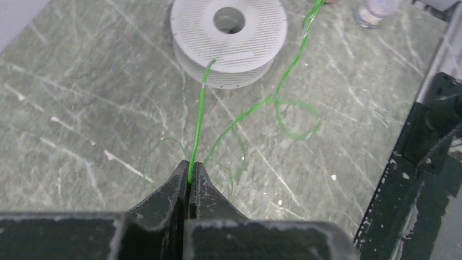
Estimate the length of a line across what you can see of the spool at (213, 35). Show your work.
Actual size: about 19.0 cm
Opposite edges: (173, 35), (285, 35)
Size in the image = 285 - 173 = 112 px
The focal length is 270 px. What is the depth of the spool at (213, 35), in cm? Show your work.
Distance = focal length * actual size / size in the image = 270 * 19.0 / 112 = 45.8 cm
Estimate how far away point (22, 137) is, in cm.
45.7
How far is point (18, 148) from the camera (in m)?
0.45
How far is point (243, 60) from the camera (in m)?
0.44
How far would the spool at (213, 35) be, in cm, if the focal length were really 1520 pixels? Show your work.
Distance = focal length * actual size / size in the image = 1520 * 19.0 / 112 = 257.9 cm
